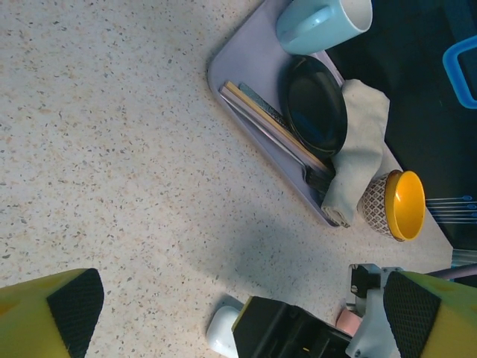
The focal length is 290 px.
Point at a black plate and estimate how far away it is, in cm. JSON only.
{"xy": [314, 107], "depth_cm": 42.7}
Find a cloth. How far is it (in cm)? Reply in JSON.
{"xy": [356, 163], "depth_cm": 43.3}
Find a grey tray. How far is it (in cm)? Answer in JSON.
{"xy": [252, 59], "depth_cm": 36.9}
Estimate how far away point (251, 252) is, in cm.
34.8
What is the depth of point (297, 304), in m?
0.390
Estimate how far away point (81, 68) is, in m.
0.247
